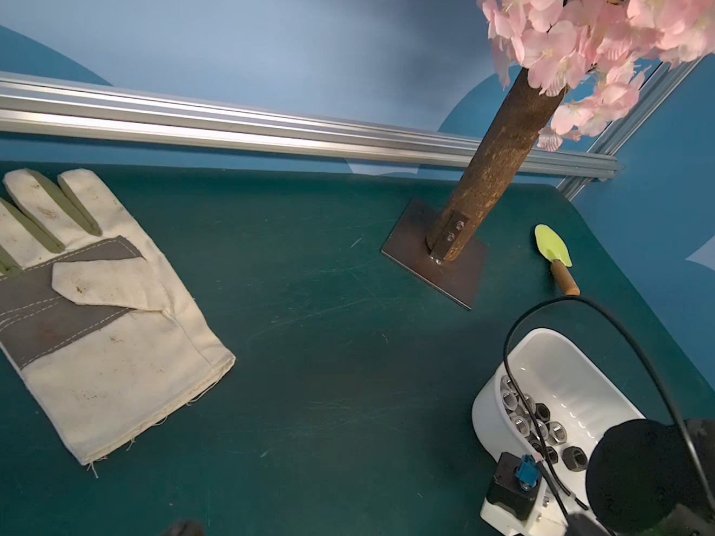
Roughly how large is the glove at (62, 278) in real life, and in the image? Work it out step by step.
Real span ≈ 22.3 cm
Opposite edges: (9, 203), (162, 417)
Apparent span = √((162 - 9)² + (417 - 203)²) = 263 px
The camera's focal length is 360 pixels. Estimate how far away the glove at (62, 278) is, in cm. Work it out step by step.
Depth = focal length × real span / apparent span = 360 × 22.3 / 263 = 30.5 cm
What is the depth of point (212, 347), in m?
0.315
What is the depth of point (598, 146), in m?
0.708
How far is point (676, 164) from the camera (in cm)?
63.7
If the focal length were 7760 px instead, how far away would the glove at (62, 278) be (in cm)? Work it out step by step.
Depth = focal length × real span / apparent span = 7760 × 22.3 / 263 = 658.0 cm
